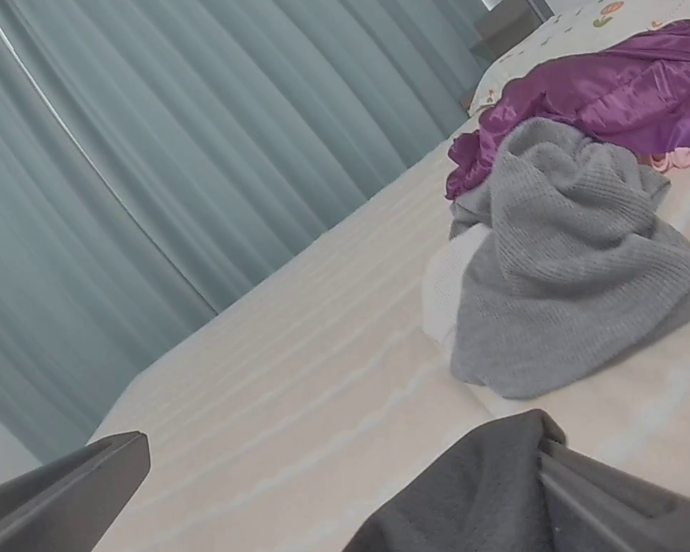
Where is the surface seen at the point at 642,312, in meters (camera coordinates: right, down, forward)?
(0.160, 0.021, 0.169)

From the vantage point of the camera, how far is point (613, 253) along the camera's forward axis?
0.178 metres

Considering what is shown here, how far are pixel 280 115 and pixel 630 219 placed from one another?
4.348 feet

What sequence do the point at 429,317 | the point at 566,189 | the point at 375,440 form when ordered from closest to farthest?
the point at 566,189 < the point at 375,440 < the point at 429,317

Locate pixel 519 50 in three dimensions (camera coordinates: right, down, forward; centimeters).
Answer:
(48.7, -59.8, 85.0)

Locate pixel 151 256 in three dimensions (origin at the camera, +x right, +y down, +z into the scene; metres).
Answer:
(-0.802, -0.074, 1.401)

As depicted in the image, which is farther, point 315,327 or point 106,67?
point 106,67

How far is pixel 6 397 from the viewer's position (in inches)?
59.54

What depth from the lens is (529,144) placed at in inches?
9.43

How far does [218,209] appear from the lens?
138.3 cm

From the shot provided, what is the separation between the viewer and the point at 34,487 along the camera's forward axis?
5.0 centimetres

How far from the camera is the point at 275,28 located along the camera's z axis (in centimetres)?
120.6

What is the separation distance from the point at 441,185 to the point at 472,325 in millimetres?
521

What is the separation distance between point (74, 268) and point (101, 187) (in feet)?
1.315

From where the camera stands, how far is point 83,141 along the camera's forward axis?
123.0 centimetres

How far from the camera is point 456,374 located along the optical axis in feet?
0.851

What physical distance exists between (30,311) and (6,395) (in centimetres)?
63.8

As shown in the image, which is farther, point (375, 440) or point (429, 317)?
point (429, 317)

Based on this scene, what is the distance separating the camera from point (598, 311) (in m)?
0.186

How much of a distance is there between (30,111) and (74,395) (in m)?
1.398

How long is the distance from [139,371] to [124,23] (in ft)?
5.029

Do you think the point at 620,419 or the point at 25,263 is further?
the point at 25,263

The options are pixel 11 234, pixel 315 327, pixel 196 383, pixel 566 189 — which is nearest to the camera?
pixel 566 189
